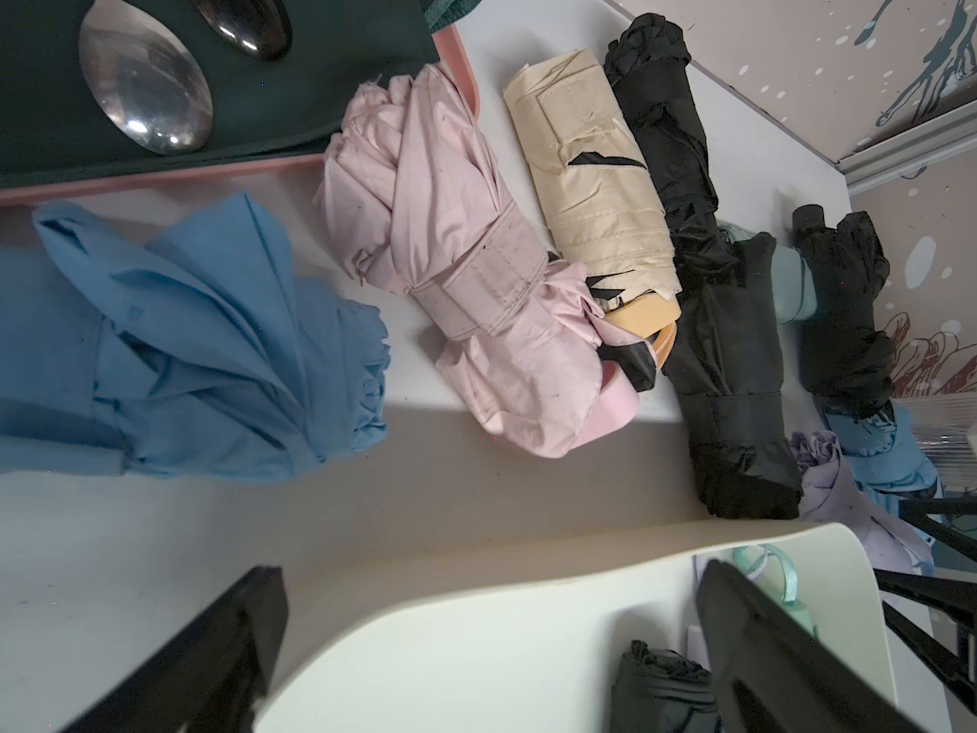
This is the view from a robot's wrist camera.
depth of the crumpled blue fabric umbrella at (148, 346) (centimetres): 12
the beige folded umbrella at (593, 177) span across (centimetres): 7
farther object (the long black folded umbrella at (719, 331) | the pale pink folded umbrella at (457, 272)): long black folded umbrella
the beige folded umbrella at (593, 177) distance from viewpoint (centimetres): 25
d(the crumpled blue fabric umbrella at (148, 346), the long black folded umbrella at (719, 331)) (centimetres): 29
